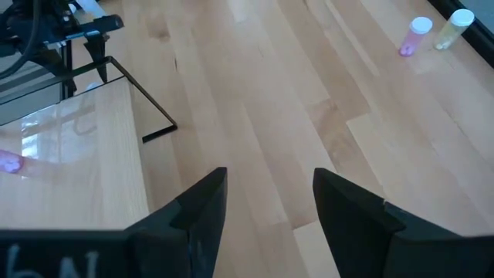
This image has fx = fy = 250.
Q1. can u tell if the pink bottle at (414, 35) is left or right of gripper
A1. right

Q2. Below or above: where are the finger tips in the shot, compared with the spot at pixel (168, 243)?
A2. above

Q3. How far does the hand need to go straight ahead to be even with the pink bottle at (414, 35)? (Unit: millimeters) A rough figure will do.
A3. 310

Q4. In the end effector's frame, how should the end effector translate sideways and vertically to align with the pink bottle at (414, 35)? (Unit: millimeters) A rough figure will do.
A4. right by 248 / up by 70

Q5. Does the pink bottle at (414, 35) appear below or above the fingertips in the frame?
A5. above

